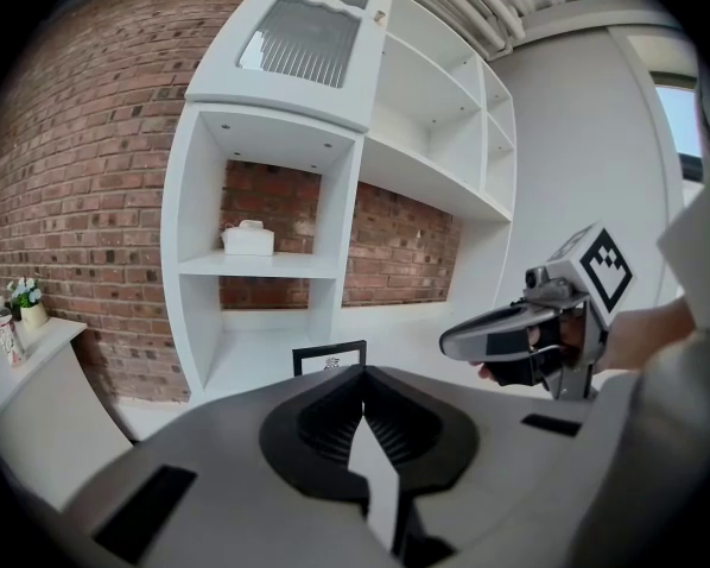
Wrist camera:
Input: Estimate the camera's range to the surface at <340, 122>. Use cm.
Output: Looks like 23 cm.
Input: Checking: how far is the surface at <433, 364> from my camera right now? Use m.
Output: It's about 0.49 m away.
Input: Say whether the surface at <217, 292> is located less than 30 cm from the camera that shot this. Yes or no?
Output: no
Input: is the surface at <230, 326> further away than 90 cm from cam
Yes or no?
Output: no
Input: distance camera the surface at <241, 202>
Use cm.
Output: About 46 cm.
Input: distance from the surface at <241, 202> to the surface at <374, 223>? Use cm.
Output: Roughly 47 cm in a straight line.
